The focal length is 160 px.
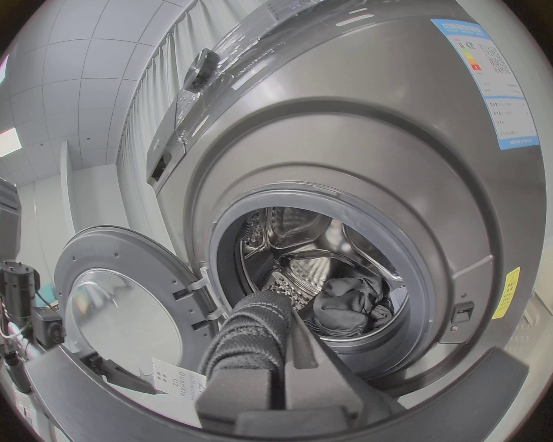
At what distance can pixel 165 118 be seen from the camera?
0.223 m

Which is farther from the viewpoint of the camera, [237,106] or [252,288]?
[252,288]

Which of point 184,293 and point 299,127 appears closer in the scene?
point 299,127

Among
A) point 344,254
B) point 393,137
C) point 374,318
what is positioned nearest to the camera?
point 393,137

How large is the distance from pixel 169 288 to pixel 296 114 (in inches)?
13.28

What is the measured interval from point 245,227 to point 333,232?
10.18 inches

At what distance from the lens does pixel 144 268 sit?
0.234 m

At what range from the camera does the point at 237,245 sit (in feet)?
0.957

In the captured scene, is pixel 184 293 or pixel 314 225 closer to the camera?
pixel 184 293

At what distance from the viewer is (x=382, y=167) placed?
0.328 feet

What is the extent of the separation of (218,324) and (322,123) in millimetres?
404

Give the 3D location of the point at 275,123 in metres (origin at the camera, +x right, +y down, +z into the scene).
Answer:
(0.000, -0.089, 0.131)

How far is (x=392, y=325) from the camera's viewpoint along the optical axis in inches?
7.07

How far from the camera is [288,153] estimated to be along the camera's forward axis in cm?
13.7

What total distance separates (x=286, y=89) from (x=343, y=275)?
1.560 feet

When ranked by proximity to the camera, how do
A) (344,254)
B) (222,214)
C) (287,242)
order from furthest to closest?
(287,242)
(344,254)
(222,214)

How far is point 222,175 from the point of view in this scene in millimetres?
191

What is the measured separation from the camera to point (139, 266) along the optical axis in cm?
23.1

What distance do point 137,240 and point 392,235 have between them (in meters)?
0.381

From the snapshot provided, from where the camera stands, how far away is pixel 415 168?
8.6cm

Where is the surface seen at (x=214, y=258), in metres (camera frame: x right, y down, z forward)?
(-0.103, 0.061, 0.245)

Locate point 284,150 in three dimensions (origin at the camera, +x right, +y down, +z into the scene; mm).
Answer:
(8, -65, 138)

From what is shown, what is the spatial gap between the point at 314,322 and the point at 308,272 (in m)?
0.193
